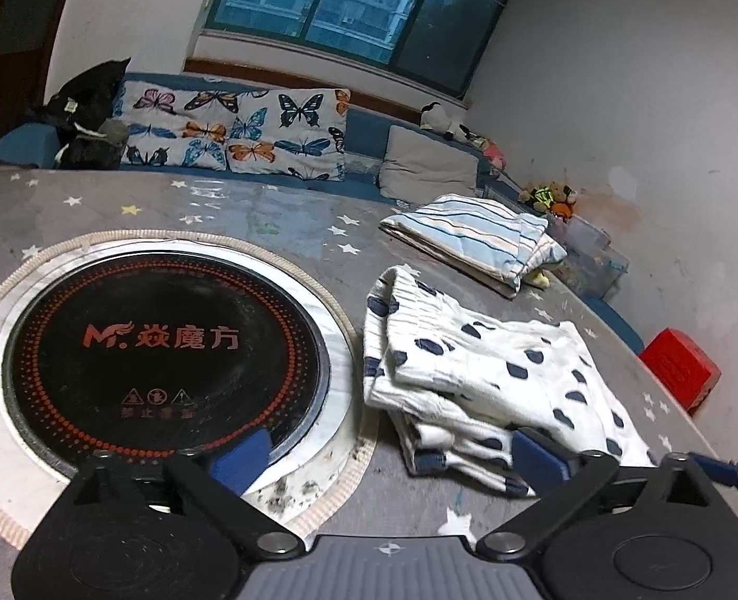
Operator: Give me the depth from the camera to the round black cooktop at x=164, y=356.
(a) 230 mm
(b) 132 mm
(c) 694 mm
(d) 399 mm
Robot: (a) 230 mm
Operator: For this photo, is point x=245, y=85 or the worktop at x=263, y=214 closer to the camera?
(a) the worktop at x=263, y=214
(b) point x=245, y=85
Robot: (a) the worktop at x=263, y=214
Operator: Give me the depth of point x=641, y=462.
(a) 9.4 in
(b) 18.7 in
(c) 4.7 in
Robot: (a) 9.4 in
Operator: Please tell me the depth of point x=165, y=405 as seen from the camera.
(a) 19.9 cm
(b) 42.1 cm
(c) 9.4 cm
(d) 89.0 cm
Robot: (a) 19.9 cm
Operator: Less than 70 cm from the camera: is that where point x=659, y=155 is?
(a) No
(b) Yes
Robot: (a) No
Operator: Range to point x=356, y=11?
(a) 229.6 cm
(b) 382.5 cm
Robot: (a) 229.6 cm
